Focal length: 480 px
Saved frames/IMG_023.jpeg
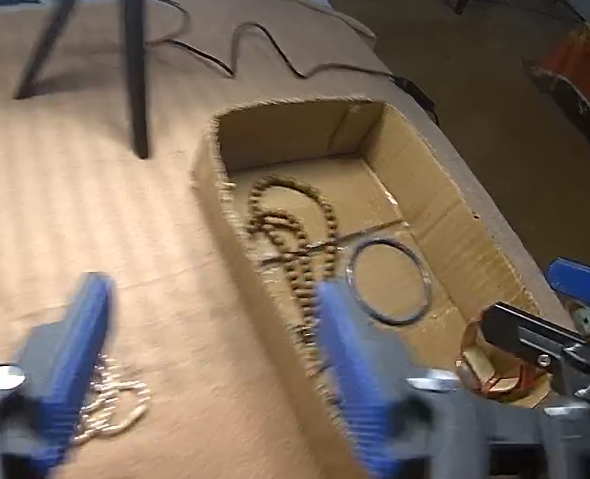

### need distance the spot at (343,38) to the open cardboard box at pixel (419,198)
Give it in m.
0.277 m

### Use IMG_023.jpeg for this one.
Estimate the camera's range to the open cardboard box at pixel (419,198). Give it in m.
0.374 m

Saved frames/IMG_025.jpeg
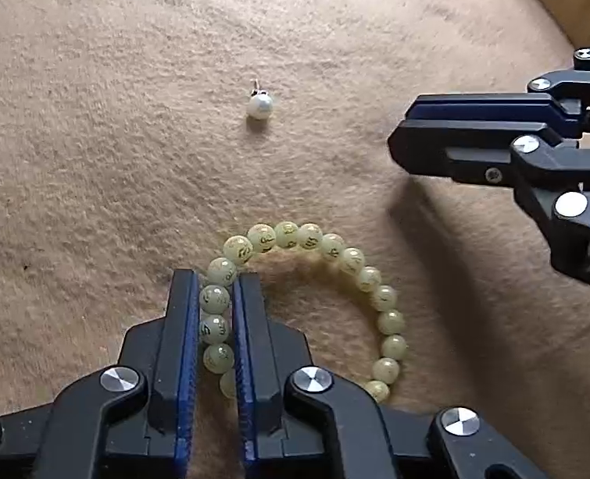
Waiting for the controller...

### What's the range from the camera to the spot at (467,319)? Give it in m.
0.151 m

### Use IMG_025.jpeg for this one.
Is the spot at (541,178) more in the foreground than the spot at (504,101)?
yes

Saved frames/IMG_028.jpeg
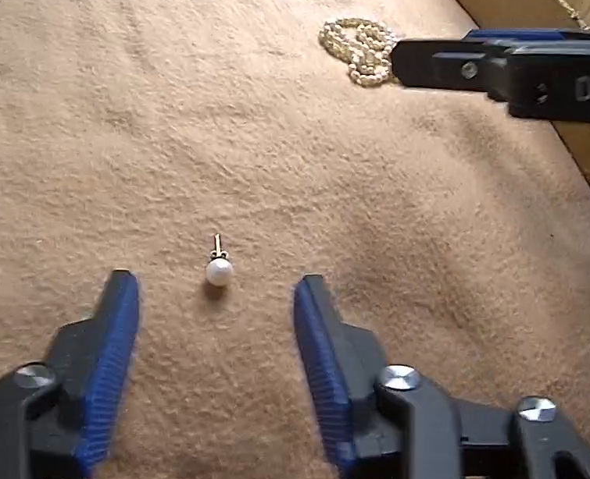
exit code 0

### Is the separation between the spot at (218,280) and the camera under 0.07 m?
no

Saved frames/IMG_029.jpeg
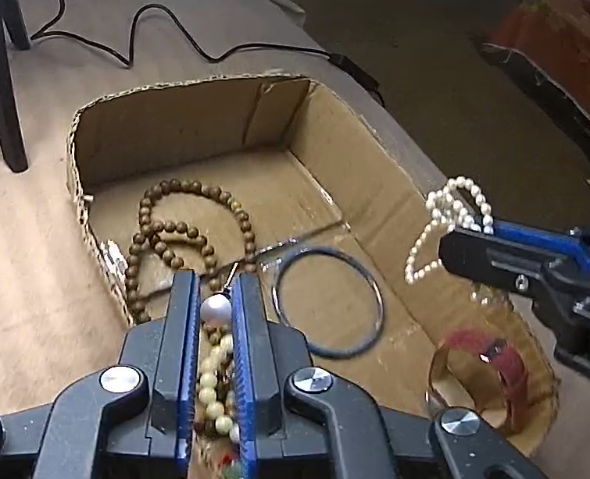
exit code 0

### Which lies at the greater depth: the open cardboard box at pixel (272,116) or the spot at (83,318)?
the open cardboard box at pixel (272,116)

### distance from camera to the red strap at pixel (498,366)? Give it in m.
0.214 m

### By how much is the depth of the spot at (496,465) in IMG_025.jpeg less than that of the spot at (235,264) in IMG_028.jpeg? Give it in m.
0.093 m

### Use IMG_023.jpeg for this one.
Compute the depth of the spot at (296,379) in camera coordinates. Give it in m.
0.250 m

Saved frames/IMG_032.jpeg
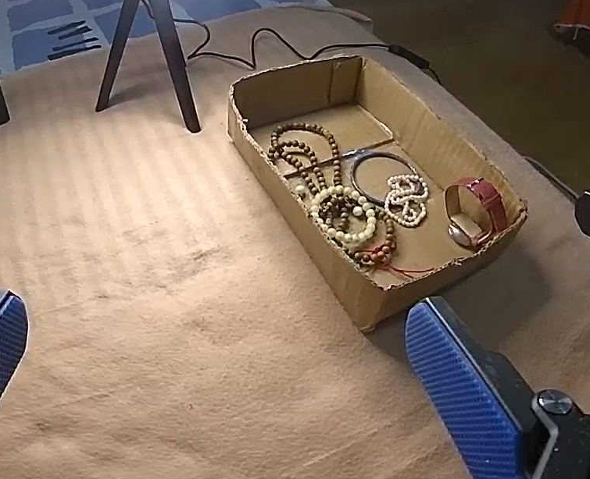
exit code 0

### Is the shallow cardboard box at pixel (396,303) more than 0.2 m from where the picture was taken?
yes

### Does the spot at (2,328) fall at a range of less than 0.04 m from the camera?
no

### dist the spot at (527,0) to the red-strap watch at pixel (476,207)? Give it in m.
1.782 m

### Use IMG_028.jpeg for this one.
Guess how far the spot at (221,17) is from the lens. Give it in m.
0.211 m

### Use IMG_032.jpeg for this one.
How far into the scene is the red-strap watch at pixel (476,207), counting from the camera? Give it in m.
0.396 m

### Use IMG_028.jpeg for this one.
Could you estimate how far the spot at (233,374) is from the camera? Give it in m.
0.137 m

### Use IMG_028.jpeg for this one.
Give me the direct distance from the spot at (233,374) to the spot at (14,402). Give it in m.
0.077 m

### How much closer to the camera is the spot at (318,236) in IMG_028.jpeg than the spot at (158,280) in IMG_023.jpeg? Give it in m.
0.124 m

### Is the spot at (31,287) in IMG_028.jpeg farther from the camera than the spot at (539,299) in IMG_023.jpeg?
no

